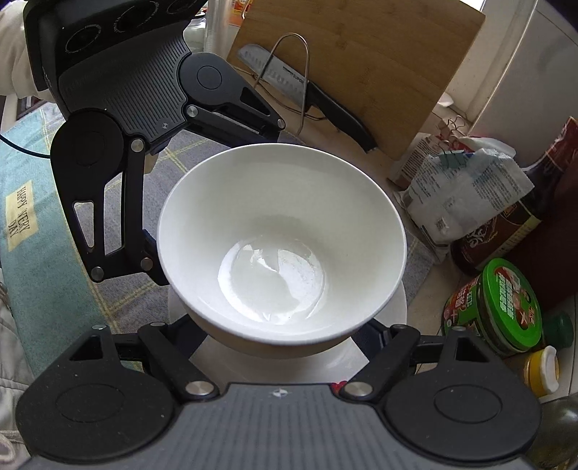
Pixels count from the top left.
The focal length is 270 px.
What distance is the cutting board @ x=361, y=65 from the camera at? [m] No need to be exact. Estimated at 0.27 m.
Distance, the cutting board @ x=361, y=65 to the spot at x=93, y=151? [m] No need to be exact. I get 0.32 m.
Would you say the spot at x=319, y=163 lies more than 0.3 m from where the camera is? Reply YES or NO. NO
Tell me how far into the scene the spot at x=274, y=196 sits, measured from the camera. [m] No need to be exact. Estimated at 0.15 m.
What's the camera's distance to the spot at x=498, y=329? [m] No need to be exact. Somewhere near 0.17 m.
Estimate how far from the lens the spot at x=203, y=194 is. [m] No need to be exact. About 0.12 m.
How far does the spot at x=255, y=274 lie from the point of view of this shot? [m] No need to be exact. Roughly 0.14 m.
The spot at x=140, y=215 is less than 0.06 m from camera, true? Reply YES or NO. NO
